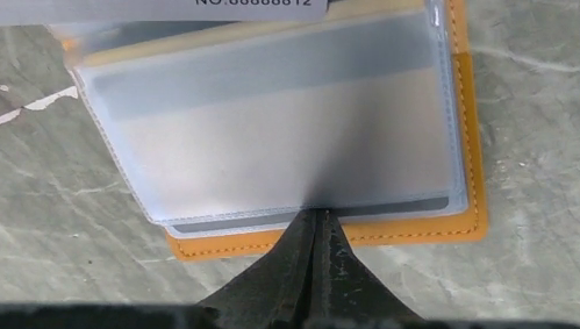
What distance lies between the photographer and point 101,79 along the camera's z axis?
0.443 feet

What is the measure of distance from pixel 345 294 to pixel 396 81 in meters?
0.058

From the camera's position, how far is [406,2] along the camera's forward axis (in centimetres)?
11.2

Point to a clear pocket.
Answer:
(280, 130)

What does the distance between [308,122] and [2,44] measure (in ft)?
0.329

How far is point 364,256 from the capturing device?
6.40 inches

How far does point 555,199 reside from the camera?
13.4 cm

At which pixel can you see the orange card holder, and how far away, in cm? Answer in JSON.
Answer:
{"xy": [467, 130], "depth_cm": 12.8}

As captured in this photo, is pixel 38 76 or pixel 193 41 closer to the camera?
pixel 193 41

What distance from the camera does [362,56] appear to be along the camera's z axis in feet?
0.391

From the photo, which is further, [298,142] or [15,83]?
[15,83]

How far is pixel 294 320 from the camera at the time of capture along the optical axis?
0.242 ft

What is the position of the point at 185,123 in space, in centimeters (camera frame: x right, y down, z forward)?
(-2.8, -1.1, 13.8)

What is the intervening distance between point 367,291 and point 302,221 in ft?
0.154

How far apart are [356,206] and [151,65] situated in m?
0.066

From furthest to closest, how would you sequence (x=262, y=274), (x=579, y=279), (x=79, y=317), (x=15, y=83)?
1. (x=15, y=83)
2. (x=579, y=279)
3. (x=262, y=274)
4. (x=79, y=317)

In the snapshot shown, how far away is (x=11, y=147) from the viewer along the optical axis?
18.3 cm

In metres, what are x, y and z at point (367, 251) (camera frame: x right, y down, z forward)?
(0.026, 0.028, 0.161)

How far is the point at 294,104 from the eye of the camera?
0.421 feet
